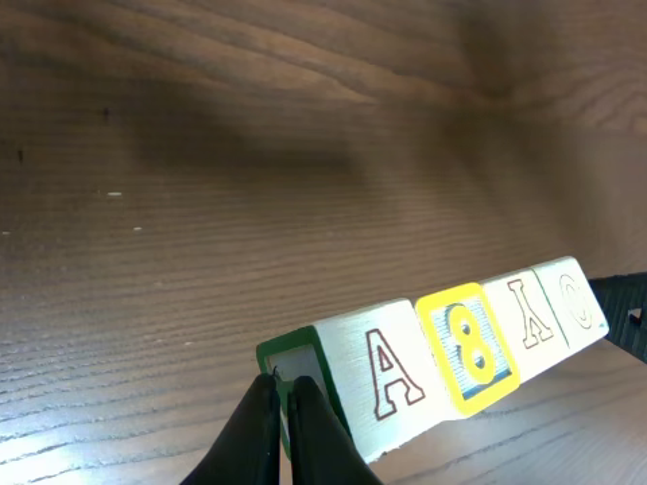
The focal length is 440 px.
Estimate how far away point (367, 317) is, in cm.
9.9
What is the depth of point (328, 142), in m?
0.252
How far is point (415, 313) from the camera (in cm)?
10.7
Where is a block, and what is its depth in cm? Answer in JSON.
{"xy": [361, 350], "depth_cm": 9.4}
